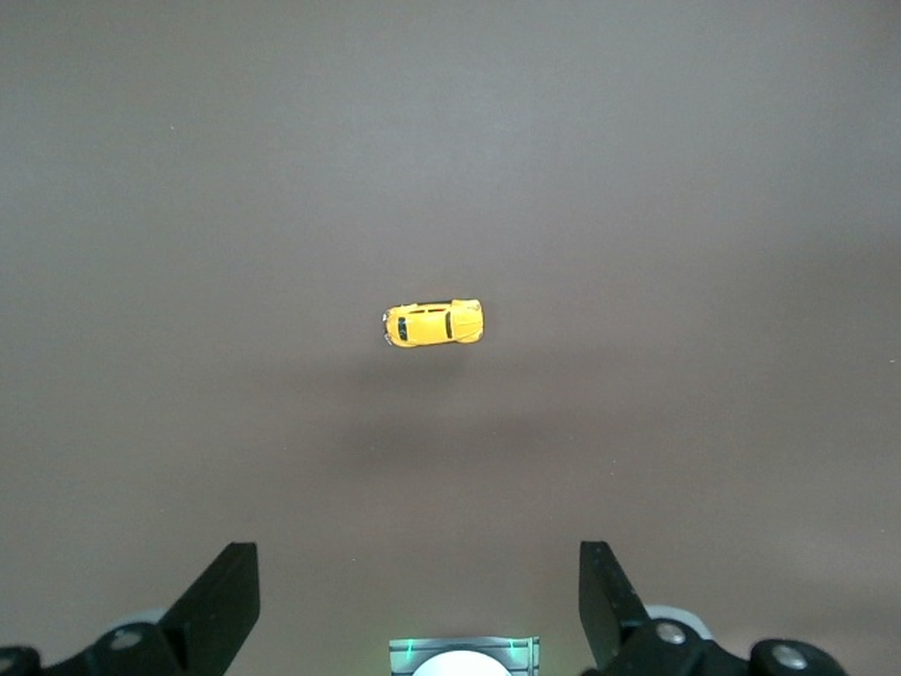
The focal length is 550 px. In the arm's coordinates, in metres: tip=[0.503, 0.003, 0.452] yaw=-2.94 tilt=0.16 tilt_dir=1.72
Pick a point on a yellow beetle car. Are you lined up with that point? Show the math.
Yellow beetle car: pixel (437, 323)
Going straight down, the gripper lands at: (448, 300)
Gap right in the picture: about -0.012 m
Gap up in the picture: about -0.018 m
Picture right, in the arm's axes = (cos(yaw), sin(yaw)) = (cos(-2.94), sin(-2.94)) = (-0.980, -0.200)
Picture up, in the arm's axes = (-sin(yaw), cos(yaw)) = (0.200, -0.980)
Move = gap right * picture right + gap up * picture up = -0.012 * (-0.980, -0.200) + (-0.018) * (0.200, -0.980) = (0.008, 0.020) m
New position = tip + move = (0.503, 0.003) + (0.008, 0.020) = (0.511, 0.023) m
Length of the move = sqrt(0.008^2 + 0.020^2) = 0.022 m
Lined up (within 0.02 m)? 0.022 >= 0.02, so no
